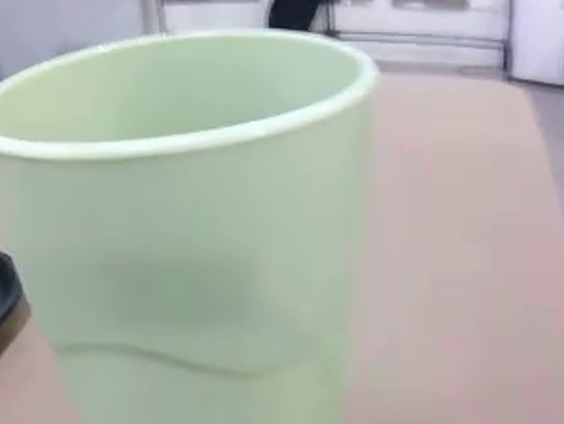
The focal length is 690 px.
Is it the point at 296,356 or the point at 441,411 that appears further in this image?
the point at 441,411

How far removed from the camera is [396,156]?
19.89 inches

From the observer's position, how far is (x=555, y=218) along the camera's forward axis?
41.2 centimetres

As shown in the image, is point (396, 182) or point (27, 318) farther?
point (396, 182)

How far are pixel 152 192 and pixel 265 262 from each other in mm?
26

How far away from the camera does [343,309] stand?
152 millimetres

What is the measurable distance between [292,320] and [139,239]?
38 mm

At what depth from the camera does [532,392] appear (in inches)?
10.81

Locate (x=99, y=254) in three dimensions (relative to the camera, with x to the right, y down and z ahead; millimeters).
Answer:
(-32, 7, 118)

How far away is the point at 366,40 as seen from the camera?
3966 mm

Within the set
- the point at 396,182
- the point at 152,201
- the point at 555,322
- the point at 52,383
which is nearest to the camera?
the point at 152,201

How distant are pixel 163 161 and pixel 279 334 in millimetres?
46

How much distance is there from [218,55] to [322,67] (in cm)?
3.2

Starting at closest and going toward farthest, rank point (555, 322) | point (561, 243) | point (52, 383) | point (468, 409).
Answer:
point (468, 409) → point (52, 383) → point (555, 322) → point (561, 243)

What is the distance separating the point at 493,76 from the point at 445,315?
12.122 feet

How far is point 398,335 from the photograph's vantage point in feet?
1.027

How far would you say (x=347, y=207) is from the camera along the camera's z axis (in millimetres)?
137

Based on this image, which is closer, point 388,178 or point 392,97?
point 388,178

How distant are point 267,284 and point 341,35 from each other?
4011mm

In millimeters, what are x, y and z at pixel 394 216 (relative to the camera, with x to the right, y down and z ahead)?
(69, 2, 419)

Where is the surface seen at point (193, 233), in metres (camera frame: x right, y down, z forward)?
(-0.015, 0.004, 0.117)

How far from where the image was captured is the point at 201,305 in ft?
0.410

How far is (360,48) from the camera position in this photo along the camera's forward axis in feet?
13.065
